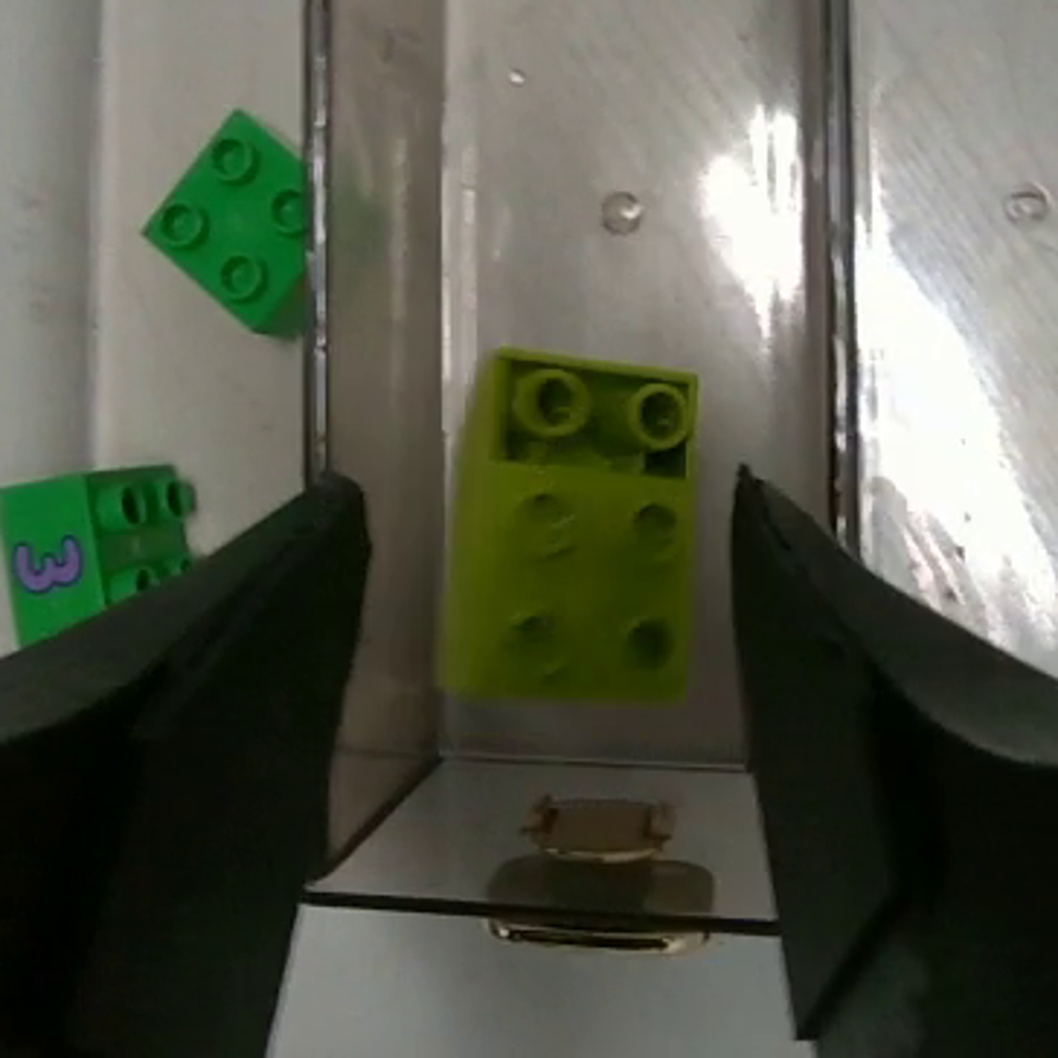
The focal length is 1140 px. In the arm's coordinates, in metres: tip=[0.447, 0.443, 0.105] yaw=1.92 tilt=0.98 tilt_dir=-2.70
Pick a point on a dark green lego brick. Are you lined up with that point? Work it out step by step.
Dark green lego brick: at (233, 216)
Where the gripper would land, going straight down: (566, 501)
Error right in the picture ≈ -0.072 m
Error up in the picture ≈ 0.054 m
Picture right, in the arm's axes = (cos(yaw), sin(yaw)) = (cos(1.92), sin(1.92)) = (-0.342, 0.940)
Picture up, in the arm's axes = (-sin(yaw), cos(yaw)) = (-0.940, -0.342)
Move = error right · picture right + error up · picture up = -0.072 · (-0.342, 0.940) + 0.054 · (-0.940, -0.342) = (-0.026, -0.086) m
Target = tip + move = (0.447, 0.443) + (-0.026, -0.086) = (0.421, 0.357) m
Length of the move = √((-0.026)² + (-0.086)²) = 0.090 m
Lined up (within 0.02 m)? 0.090 ≥ 0.02, so no
